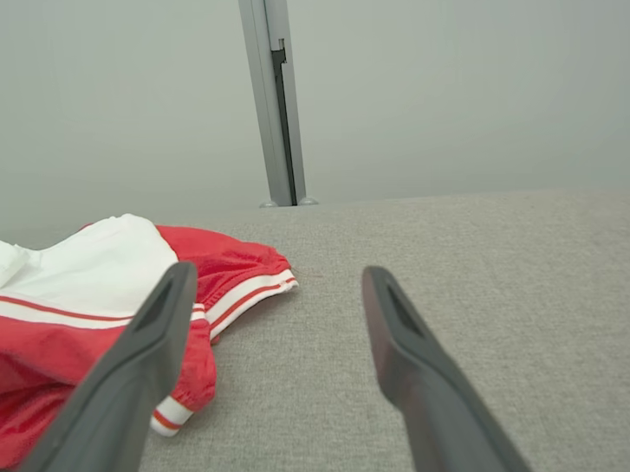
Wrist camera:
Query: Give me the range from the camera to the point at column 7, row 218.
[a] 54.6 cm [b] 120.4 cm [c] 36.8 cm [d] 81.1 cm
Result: [d]
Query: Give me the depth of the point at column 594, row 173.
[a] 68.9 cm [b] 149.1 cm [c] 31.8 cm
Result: [a]
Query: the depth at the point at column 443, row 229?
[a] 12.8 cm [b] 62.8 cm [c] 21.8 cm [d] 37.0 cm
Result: [d]
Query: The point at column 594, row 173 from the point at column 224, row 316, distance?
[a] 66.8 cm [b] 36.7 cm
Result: [a]
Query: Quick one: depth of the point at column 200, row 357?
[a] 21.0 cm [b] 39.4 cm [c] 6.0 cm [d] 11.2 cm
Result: [a]
